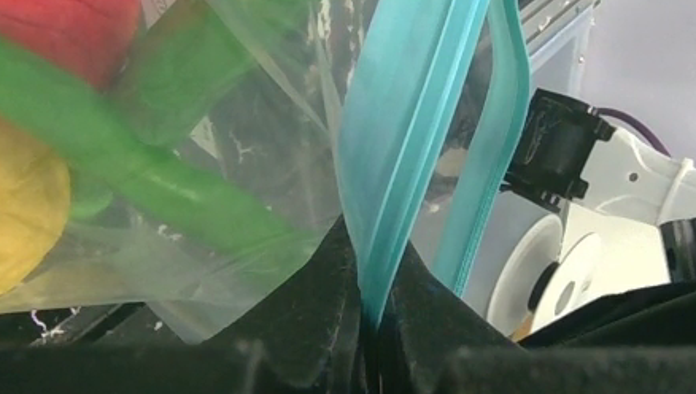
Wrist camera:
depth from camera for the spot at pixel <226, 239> About 21 centimetres.
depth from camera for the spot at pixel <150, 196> About 21 centimetres.
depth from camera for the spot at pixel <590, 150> About 50 centimetres.
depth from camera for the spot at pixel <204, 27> About 20 centimetres.
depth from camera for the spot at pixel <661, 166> About 47 centimetres.
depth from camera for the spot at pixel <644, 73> About 79 centimetres.
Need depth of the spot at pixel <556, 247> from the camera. About 99 centimetres.
